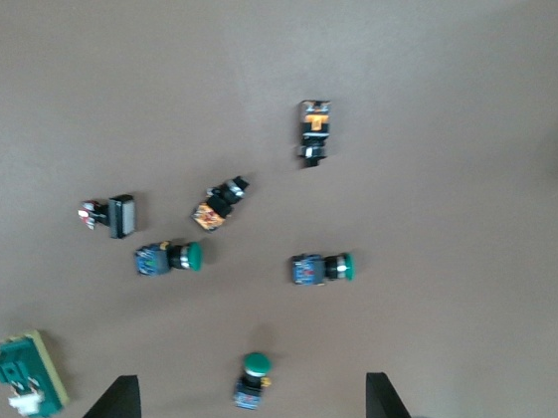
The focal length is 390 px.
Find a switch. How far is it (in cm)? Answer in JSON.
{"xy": [29, 376], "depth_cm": 50.2}
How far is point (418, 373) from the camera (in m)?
0.585
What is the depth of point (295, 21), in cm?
43.8
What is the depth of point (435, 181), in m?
0.499
